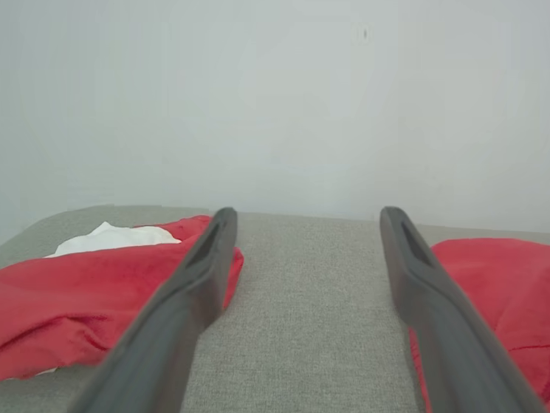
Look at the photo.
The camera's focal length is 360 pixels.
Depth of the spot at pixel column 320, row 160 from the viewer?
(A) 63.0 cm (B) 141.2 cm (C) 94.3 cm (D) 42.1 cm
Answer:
(A) 63.0 cm
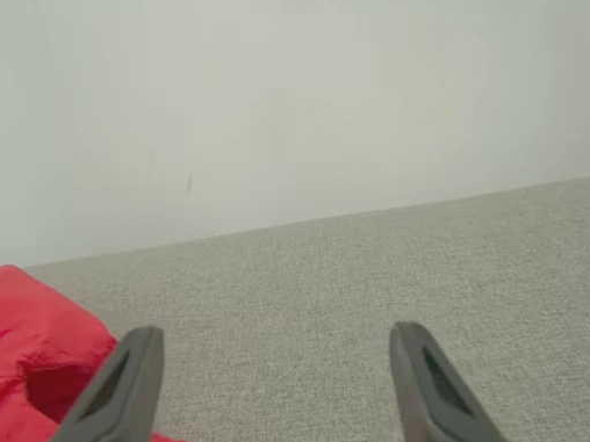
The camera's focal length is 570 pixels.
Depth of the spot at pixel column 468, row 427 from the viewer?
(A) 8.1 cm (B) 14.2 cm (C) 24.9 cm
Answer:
(A) 8.1 cm
